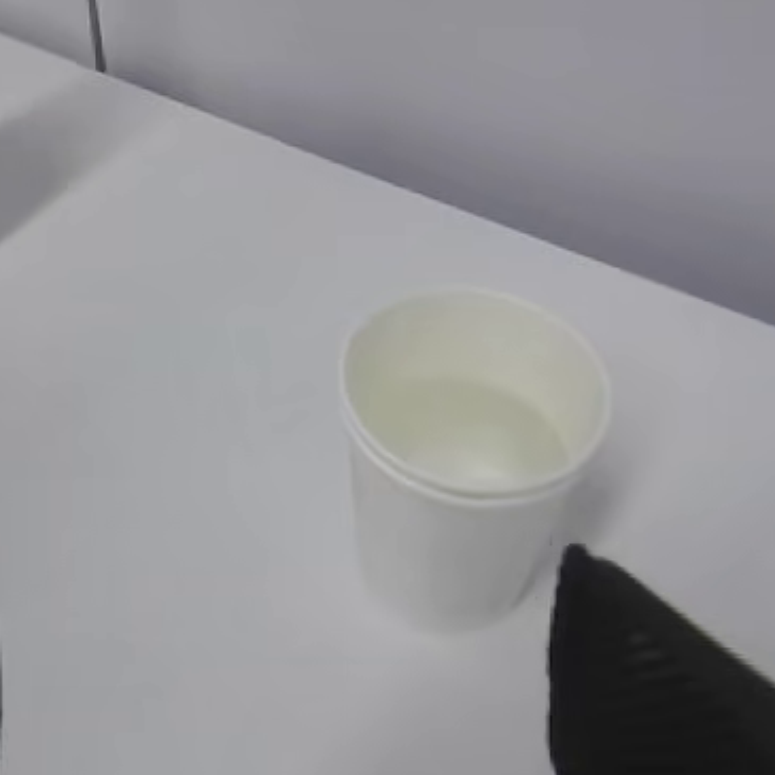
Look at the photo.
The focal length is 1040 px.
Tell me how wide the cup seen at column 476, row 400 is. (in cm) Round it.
around 6 centimeters

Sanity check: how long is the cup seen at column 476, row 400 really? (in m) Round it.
around 0.10 meters

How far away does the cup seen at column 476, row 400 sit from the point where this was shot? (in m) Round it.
around 0.32 meters

